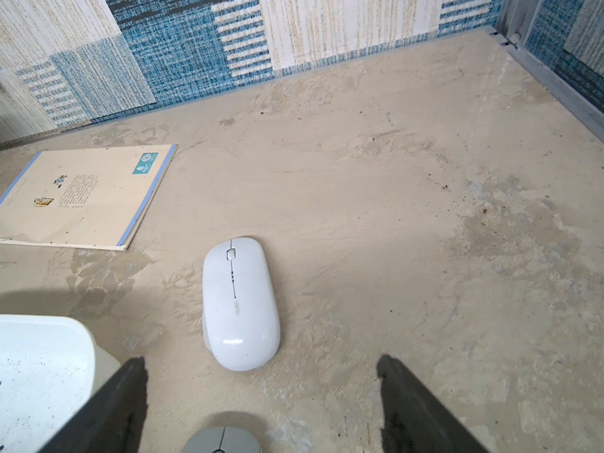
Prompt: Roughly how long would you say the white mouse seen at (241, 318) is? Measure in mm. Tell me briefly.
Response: The overall length of the white mouse seen at (241, 318) works out to 107 mm.

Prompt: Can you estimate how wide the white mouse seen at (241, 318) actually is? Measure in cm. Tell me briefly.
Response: The estimated width of the white mouse seen at (241, 318) is 5.9 cm.

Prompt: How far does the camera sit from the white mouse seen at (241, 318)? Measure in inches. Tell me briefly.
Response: In this image, the depth of the white mouse seen at (241, 318) is roughly 9.6 in.

